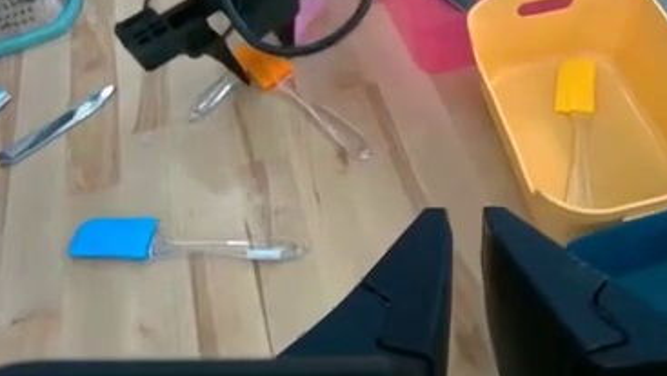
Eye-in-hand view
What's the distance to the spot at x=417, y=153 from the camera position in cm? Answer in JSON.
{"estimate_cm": 46.2}
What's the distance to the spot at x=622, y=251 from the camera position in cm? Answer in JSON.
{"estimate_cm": 35.1}
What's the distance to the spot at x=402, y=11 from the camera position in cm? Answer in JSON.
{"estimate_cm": 52.4}
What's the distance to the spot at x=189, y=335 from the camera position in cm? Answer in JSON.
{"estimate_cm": 41.3}
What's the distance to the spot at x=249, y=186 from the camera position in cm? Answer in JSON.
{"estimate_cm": 47.1}
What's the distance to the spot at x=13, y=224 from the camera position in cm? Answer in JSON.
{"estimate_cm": 48.6}
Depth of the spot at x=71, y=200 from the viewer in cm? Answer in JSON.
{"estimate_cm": 49.1}
